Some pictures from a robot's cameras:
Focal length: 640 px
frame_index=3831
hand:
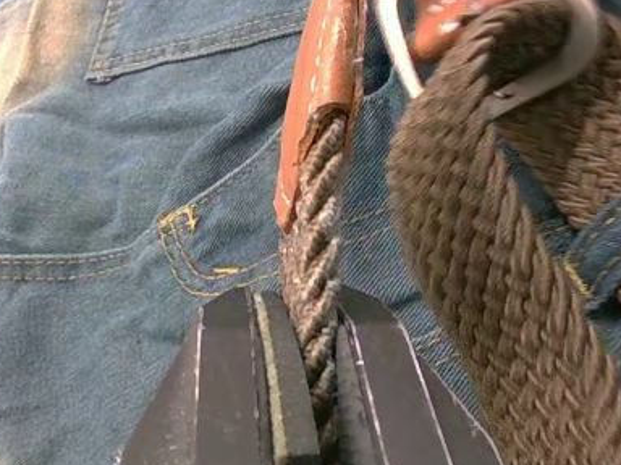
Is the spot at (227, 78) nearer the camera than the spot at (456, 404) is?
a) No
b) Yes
a
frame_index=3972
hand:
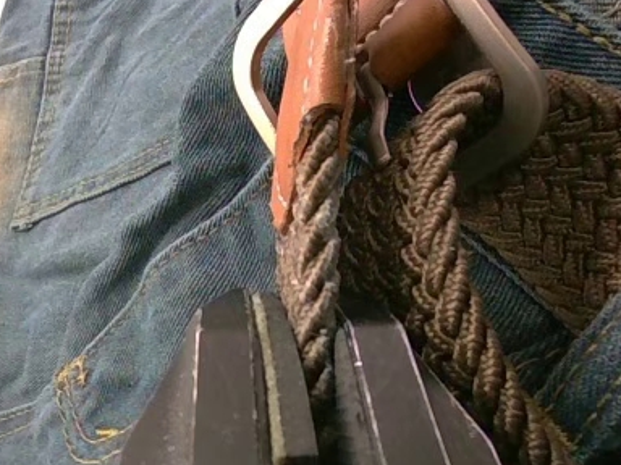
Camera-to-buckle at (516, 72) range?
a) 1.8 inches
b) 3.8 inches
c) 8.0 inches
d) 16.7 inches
b
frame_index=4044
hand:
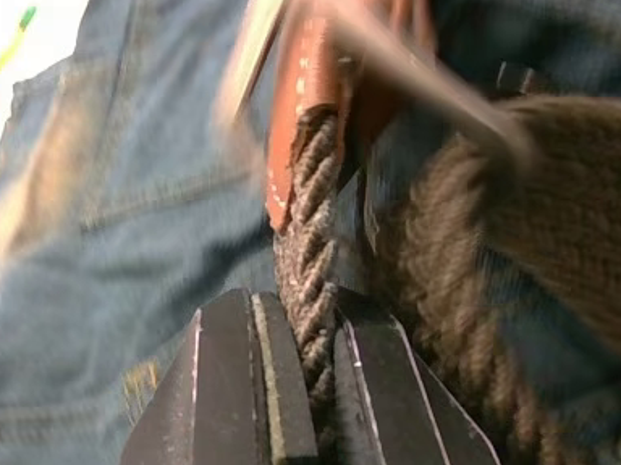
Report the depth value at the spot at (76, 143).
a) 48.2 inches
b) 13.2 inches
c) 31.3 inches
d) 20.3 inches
b
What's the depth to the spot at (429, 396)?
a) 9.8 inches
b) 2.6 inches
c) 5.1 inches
b
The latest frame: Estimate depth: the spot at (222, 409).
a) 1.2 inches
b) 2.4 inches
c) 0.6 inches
b
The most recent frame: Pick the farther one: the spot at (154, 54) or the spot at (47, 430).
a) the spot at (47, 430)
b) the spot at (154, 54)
b
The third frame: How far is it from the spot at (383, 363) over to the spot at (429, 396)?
0.2 inches
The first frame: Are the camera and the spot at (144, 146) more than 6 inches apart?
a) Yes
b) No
a
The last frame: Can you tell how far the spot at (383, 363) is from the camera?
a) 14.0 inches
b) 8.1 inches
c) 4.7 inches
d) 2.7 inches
d
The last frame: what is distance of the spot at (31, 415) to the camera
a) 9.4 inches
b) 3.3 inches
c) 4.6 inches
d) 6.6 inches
a
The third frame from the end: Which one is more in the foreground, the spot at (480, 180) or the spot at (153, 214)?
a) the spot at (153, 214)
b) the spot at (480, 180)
b
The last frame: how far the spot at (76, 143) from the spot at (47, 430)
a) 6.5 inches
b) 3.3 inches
a
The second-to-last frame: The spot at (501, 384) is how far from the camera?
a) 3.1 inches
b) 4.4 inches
a
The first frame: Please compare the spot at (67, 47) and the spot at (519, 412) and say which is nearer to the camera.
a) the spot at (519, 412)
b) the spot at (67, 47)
a
